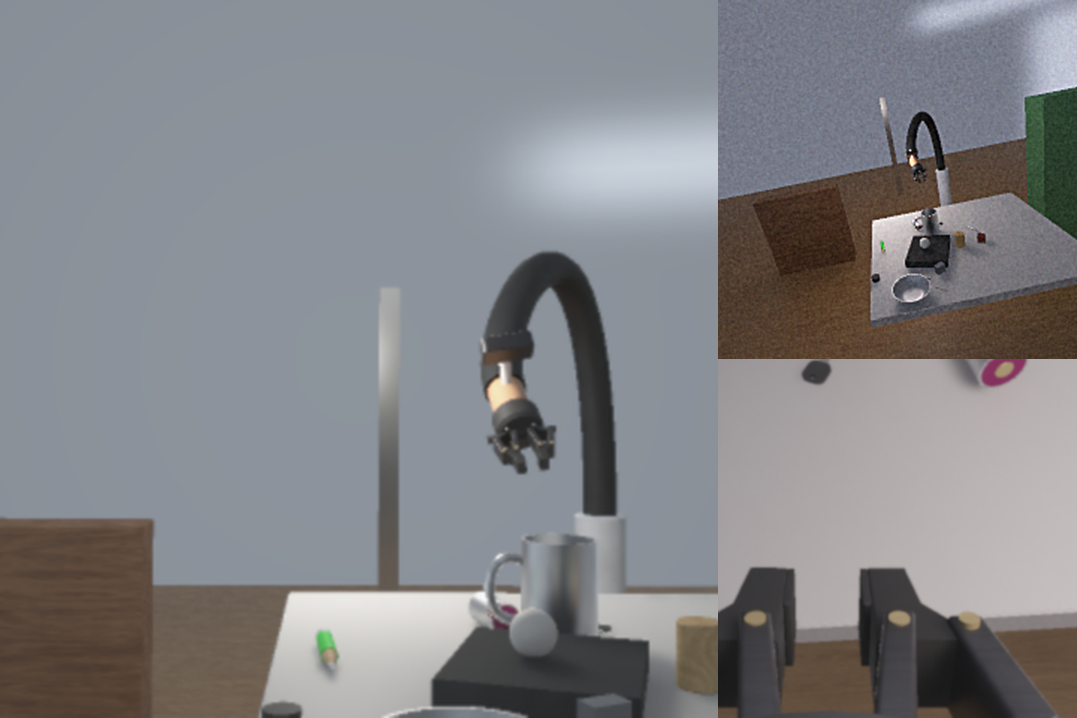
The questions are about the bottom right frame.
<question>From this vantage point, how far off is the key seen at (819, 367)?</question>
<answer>38.1 centimeters</answer>
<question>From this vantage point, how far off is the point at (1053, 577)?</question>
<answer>30.8 centimeters</answer>
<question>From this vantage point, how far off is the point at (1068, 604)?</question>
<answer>30.1 centimeters</answer>
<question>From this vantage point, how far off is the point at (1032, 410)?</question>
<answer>35.7 centimeters</answer>
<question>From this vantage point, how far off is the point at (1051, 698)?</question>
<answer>107.0 centimeters</answer>
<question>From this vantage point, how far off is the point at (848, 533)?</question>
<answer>32.6 centimeters</answer>
